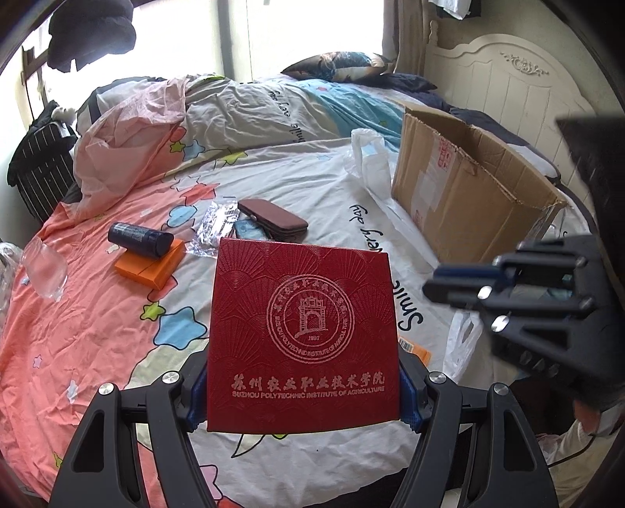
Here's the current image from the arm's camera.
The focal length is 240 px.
Q1. Give me the difference in range between the surface at (x=188, y=347) and the surface at (x=239, y=299), the first being farther. A rough figure will do.
A1. The range offset of the surface at (x=188, y=347) beyond the surface at (x=239, y=299) is 0.16 m.

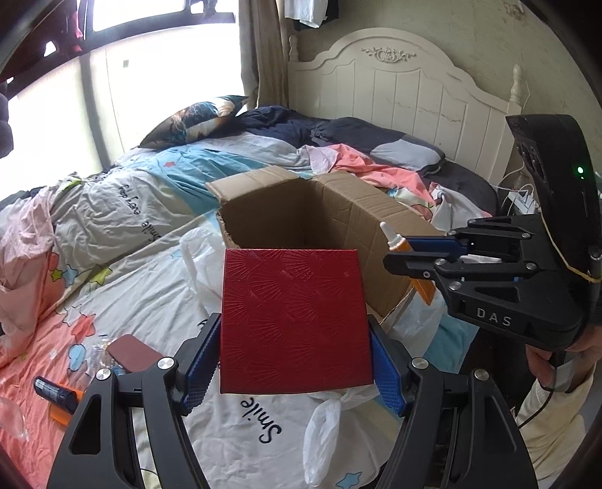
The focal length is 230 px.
Q2. Give me the difference in range between the surface at (x=223, y=180) and the surface at (x=286, y=377), the first being farther. A rough figure will do.
A2. The range offset of the surface at (x=223, y=180) beyond the surface at (x=286, y=377) is 0.27 m.

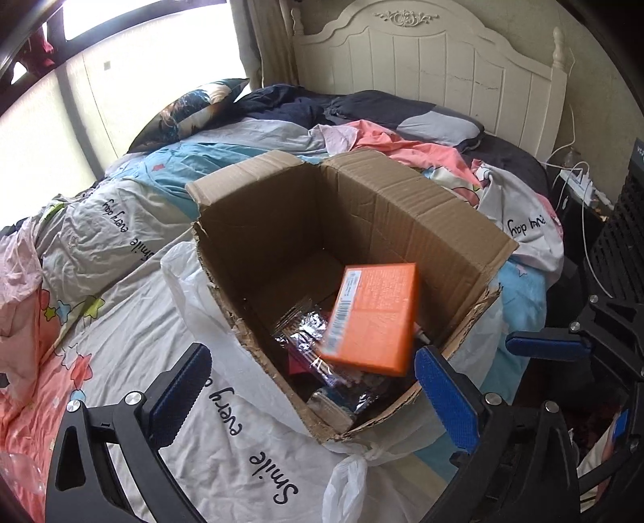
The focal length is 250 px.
Q3. Give me the difference in range between the surface at (x=492, y=110) and the surface at (x=321, y=439), the first being farther. A rough figure will do.
A3. The range offset of the surface at (x=492, y=110) beyond the surface at (x=321, y=439) is 0.54 m.

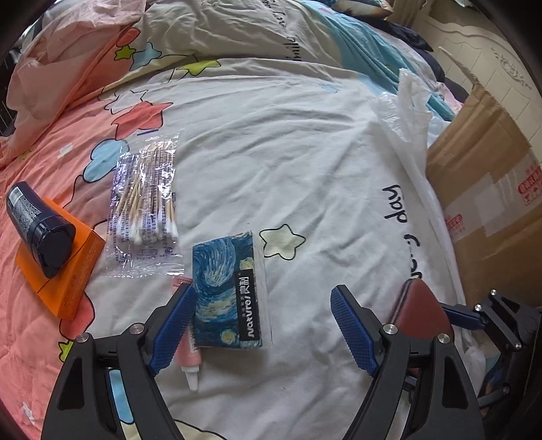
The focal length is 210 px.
Q4. Give me the difference in range between the surface at (x=387, y=289) and the surface at (x=222, y=303), the first being farther. A rough figure will do.
A4. The range offset of the surface at (x=387, y=289) beyond the surface at (x=222, y=303) is 0.03 m.

